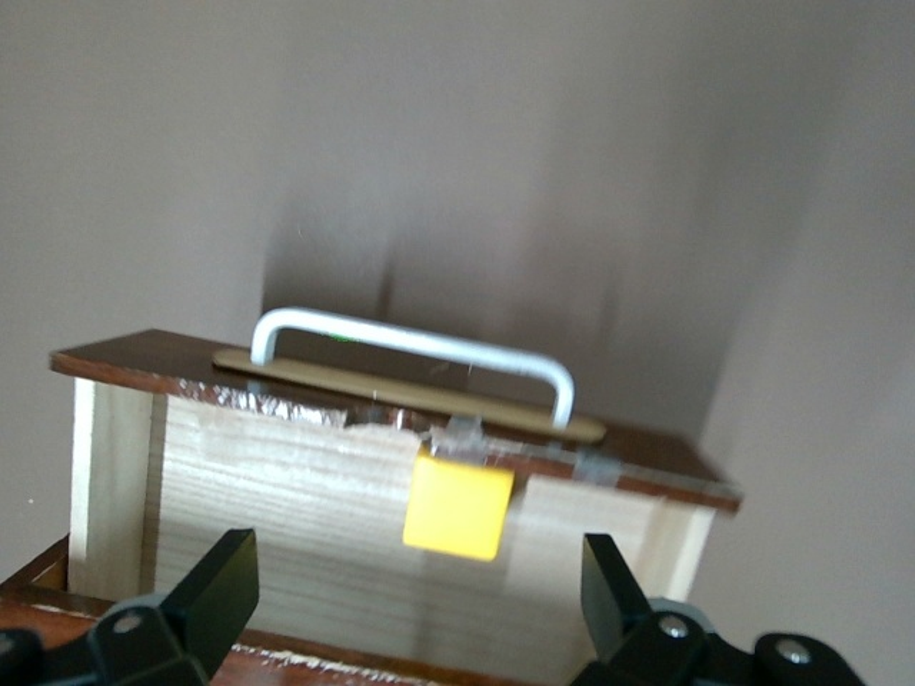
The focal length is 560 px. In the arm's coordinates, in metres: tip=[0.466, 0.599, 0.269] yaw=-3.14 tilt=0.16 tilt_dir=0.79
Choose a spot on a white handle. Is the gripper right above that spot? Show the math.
White handle: pixel (462, 350)
Where the gripper would land: (458, 426)
Error right in the picture ≈ -0.001 m
Error up in the picture ≈ 0.030 m
Picture right, in the arm's axes = (cos(yaw), sin(yaw)) = (cos(-3.14), sin(-3.14)) = (-1.000, -0.002)
Picture up, in the arm's axes = (-sin(yaw), cos(yaw)) = (0.002, -1.000)
Move = error right · picture right + error up · picture up = -0.001 · (-1.000, -0.002) + 0.030 · (0.002, -1.000) = (0.001, -0.030) m
Goal = tip + move = (0.466, 0.599) + (0.001, -0.030) = (0.467, 0.569) m
Distance to move = √(0.001² + (-0.030)²) = 0.030 m
Lined up (within 0.02 m)? 0.030 ≥ 0.02, so no
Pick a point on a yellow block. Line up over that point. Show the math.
Yellow block: pixel (459, 500)
Where the gripper would land: (458, 426)
Error right in the picture ≈ -0.001 m
Error up in the picture ≈ -0.045 m
Picture right, in the arm's axes = (cos(yaw), sin(yaw)) = (cos(-3.14), sin(-3.14)) = (-1.000, -0.002)
Picture up, in the arm's axes = (-sin(yaw), cos(yaw)) = (0.002, -1.000)
Move = error right · picture right + error up · picture up = -0.001 · (-1.000, -0.002) + (-0.045) · (0.002, -1.000) = (0.001, 0.045) m
Goal = tip + move = (0.466, 0.599) + (0.001, 0.045) = (0.467, 0.644) m
Distance to move = √(0.001² + 0.045²) = 0.045 m
Lined up already (within 0.02 m)? 0.045 ≥ 0.02, so no
